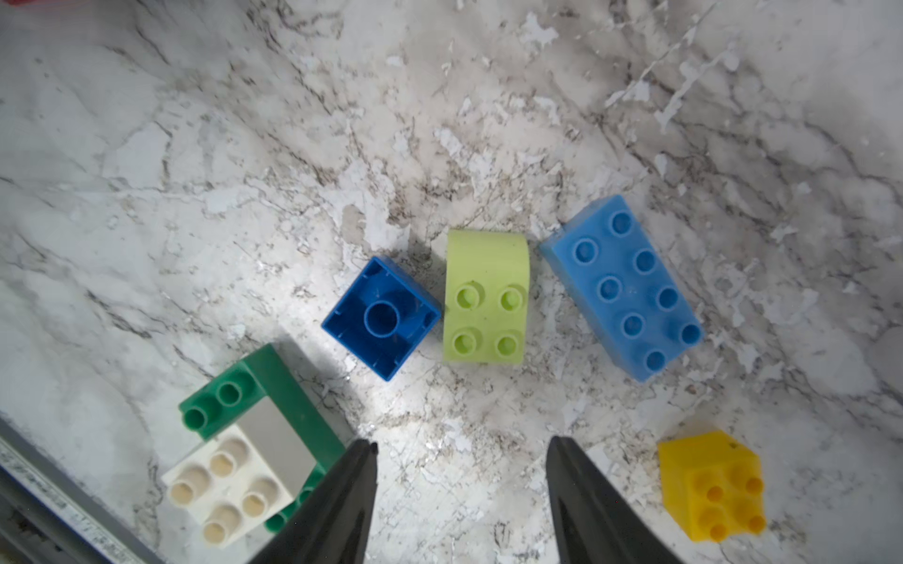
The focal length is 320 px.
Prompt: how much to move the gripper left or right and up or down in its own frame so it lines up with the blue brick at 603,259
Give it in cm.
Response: right 5.6 cm, up 4.1 cm

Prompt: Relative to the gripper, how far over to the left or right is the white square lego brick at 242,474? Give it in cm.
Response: left 7.1 cm

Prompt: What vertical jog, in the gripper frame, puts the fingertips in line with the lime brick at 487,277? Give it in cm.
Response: up 3.6 cm

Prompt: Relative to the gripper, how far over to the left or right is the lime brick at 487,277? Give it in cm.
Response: right 1.2 cm

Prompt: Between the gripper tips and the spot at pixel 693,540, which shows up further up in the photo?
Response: the gripper tips

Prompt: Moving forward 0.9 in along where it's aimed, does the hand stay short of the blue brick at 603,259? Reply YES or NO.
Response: YES

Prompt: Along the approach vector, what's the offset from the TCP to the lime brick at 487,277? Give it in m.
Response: 0.045 m

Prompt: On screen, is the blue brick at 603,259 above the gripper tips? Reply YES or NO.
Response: YES

